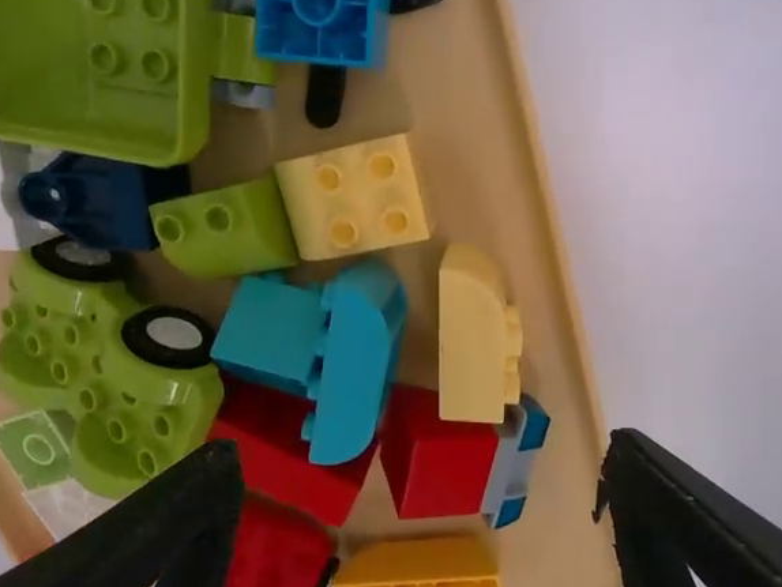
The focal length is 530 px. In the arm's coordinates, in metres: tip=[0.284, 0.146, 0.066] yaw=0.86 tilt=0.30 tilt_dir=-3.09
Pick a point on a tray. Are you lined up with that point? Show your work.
Tray: at (470, 113)
Going straight down, the gripper lands at: (468, 337)
Error right in the image ≈ -0.004 m
Error up in the image ≈ 0.063 m
Image right, in the arm's axes = (cos(yaw), sin(yaw)) = (cos(0.86), sin(0.86)) = (0.652, 0.758)
Image up, in the arm's axes = (-sin(yaw), cos(yaw)) = (-0.758, 0.652)
Move = error right × image right + error up × image up = -0.004 × (0.652, 0.758) + 0.063 × (-0.758, 0.652) = (-0.050, 0.038) m
Goal = tip + move = (0.284, 0.146) + (-0.050, 0.038) = (0.234, 0.184) m
Distance to move = √((-0.050)² + 0.038²) = 0.063 m
Lined up (within 0.02 m)? 0.063 ≥ 0.02, so no
